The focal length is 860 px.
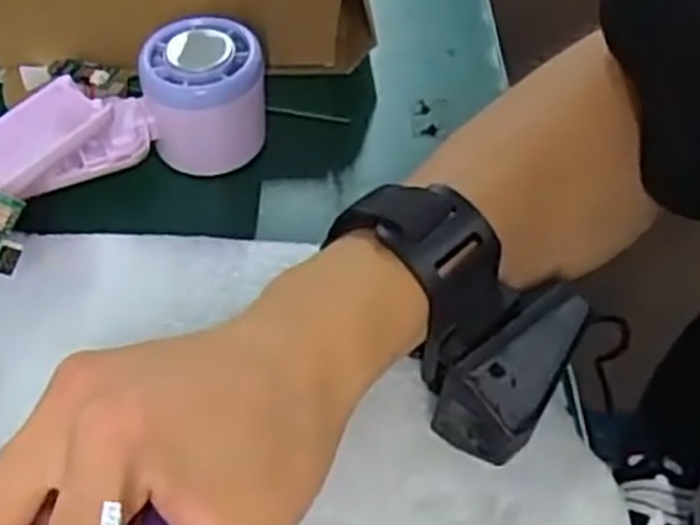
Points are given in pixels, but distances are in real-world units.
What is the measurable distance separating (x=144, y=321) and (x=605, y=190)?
0.606 ft

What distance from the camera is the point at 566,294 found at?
12.85 inches

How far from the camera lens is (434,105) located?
445 mm

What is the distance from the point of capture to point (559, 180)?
0.335 meters

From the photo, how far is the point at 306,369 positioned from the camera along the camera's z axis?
0.263 m

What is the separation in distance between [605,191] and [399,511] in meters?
0.142

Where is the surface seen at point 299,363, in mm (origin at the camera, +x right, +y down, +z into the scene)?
(-16, 30, 262)

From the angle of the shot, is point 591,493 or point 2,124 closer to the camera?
point 591,493

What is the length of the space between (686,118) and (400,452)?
151mm

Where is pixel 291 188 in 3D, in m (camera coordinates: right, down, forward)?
(-0.027, -0.034, 0.398)

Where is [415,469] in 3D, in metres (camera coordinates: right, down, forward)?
(0.021, 0.070, 0.313)

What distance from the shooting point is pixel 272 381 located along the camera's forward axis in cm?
25.4

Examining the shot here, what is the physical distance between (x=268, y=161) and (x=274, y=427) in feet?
0.611

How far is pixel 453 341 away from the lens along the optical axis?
0.308m

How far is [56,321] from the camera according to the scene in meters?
0.338

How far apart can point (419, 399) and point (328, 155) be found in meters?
0.141

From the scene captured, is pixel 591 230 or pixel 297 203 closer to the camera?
pixel 591 230

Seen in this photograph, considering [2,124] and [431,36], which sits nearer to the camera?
[2,124]

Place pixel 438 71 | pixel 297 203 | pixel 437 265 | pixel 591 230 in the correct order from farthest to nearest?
pixel 438 71, pixel 297 203, pixel 591 230, pixel 437 265

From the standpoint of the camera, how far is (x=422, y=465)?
314mm

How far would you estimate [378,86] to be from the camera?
17.64 inches

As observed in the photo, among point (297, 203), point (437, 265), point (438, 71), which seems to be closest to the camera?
point (437, 265)

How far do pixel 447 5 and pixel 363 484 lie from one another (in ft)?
0.973
